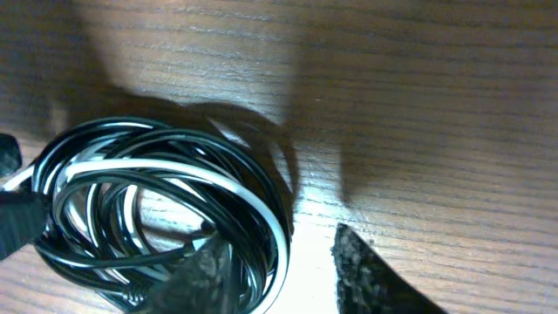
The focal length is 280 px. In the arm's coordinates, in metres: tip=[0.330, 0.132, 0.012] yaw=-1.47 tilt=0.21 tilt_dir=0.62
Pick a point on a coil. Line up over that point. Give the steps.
Coil: pixel (157, 174)
Going straight down, the gripper lands at: (277, 250)
Gap right in the picture ~ -0.040 m
Gap up in the picture ~ 0.027 m
Picture right, in the arm's axes = (cos(yaw), sin(yaw)) = (cos(-1.47), sin(-1.47)) = (0.101, -0.995)
Picture up, in the arm's axes = (-sin(yaw), cos(yaw)) = (0.995, 0.101)
Move = gap right * picture right + gap up * picture up = -0.040 * (0.101, -0.995) + 0.027 * (0.995, 0.101) = (0.023, 0.043) m
New position = tip + move = (0.330, 0.132) + (0.023, 0.043) = (0.353, 0.175) m
Length of the move = sqrt(0.023**2 + 0.043**2) = 0.049 m
Lined up before the move (within 0.02 m)? 0.049 >= 0.02, so no
